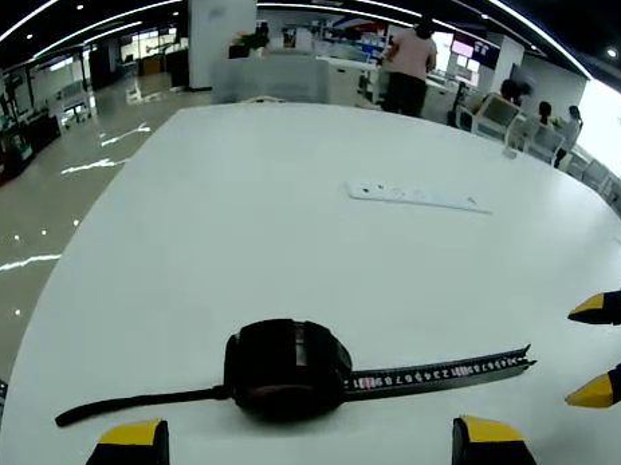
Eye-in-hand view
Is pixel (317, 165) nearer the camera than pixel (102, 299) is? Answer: No.
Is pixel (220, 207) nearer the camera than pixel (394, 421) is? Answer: No.
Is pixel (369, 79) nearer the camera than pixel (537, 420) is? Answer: No.
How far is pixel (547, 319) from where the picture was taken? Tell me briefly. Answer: In camera coordinates, pixel (547, 319) has a depth of 286 millimeters.
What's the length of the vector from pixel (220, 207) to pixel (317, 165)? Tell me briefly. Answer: The actual distance between pixel (220, 207) and pixel (317, 165) is close to 205 millimeters.
